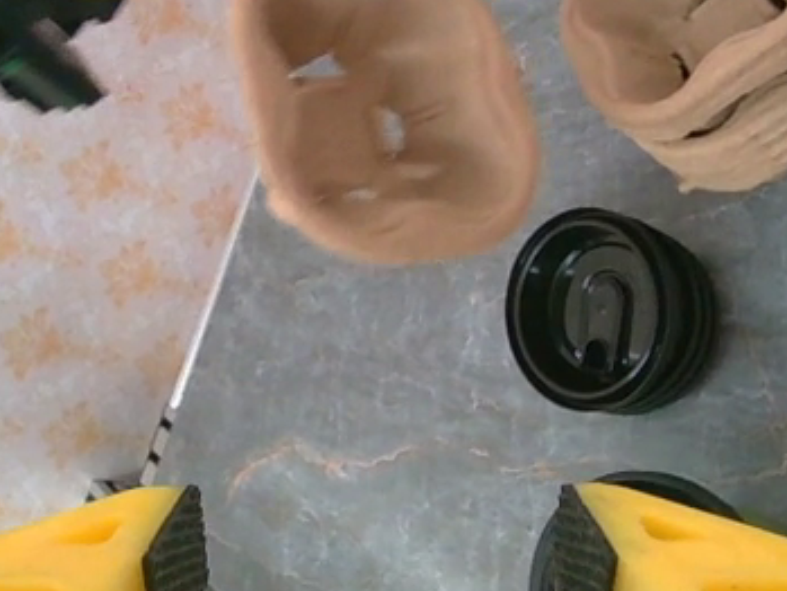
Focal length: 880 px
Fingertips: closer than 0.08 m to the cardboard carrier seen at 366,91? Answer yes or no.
No.
